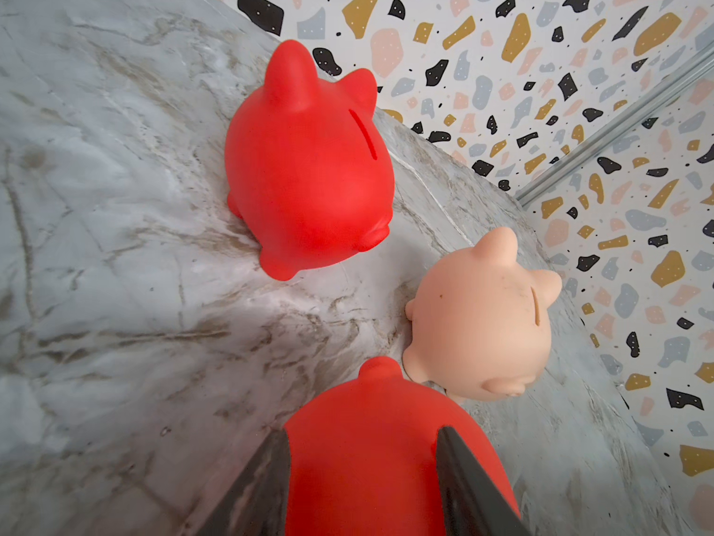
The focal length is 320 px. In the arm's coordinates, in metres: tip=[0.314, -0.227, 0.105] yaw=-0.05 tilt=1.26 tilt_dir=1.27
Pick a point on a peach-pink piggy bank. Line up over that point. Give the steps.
Peach-pink piggy bank: at (478, 317)
Where the gripper would land: (361, 446)
Error right in the picture ≈ 0.110 m
Error up in the picture ≈ 0.091 m
Picture right, in the arm's axes = (cos(yaw), sin(yaw)) = (cos(-0.05), sin(-0.05)) = (0.999, -0.050)
Picture up, in the arm's axes = (-sin(yaw), cos(yaw)) = (0.050, 0.999)
Move = error right × picture right + error up × picture up = 0.110 × (0.999, -0.050) + 0.091 × (0.050, 0.999) = (0.114, 0.085) m
Target = tip + move = (0.314, -0.227) + (0.114, 0.085) = (0.428, -0.142) m
Distance to move = √(0.114² + 0.085²) = 0.142 m
Lined up before moving (within 0.02 m)? 0.142 ≥ 0.02, so no
